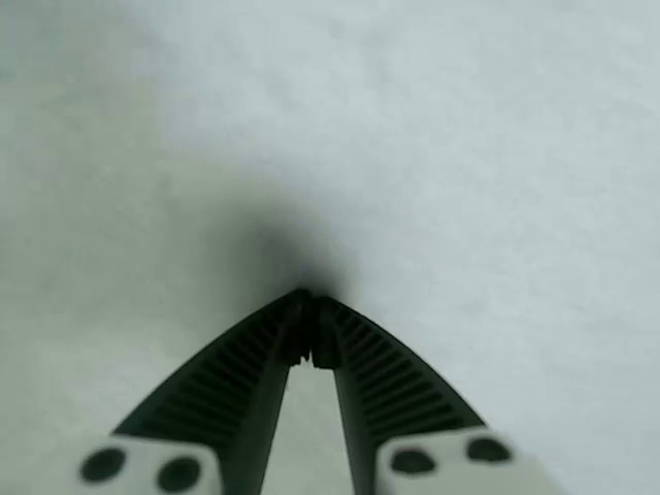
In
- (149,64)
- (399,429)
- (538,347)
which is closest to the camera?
(399,429)

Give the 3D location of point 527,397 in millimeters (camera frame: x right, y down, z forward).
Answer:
(71, 55, 165)

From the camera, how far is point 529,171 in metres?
0.125

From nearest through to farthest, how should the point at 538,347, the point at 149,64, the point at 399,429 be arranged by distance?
1. the point at 399,429
2. the point at 149,64
3. the point at 538,347

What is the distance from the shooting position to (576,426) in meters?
0.171

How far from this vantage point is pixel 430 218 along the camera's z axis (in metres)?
0.134

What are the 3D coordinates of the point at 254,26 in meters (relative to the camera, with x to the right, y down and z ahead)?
(-0.016, -0.050, 0.110)

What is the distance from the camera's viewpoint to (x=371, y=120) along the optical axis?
11.9 cm

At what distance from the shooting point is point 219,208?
13.5 cm

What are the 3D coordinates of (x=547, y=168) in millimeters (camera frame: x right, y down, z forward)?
(59, -19, 125)

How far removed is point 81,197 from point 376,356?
0.095m

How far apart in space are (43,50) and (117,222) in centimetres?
4.8

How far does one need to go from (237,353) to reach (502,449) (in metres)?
0.056

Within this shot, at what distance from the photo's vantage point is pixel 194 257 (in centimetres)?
14.4

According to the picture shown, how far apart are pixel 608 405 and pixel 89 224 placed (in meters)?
0.182

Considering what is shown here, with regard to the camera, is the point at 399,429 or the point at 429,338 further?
the point at 429,338

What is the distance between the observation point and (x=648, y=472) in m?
0.182

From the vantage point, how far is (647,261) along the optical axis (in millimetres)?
137

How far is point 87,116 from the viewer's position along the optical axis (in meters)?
0.123

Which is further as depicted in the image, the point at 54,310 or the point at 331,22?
the point at 54,310

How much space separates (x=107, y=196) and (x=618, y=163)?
13.9 centimetres

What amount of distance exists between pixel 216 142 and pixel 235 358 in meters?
0.058
